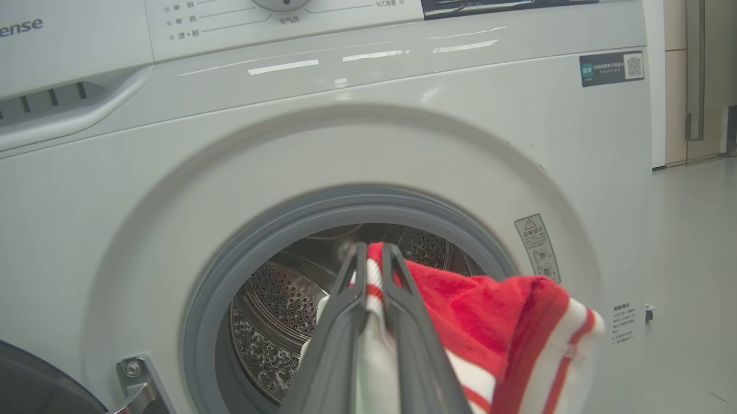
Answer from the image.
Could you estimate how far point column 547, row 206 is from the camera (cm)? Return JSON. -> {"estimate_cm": 24.2}
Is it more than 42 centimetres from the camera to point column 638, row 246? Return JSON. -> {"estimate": false}
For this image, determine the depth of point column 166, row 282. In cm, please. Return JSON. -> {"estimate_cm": 21.2}
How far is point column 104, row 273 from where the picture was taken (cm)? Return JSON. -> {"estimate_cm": 19.9}
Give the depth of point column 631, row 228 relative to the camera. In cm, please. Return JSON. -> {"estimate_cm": 24.3}
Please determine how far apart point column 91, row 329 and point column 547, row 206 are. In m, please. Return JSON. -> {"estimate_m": 0.380}
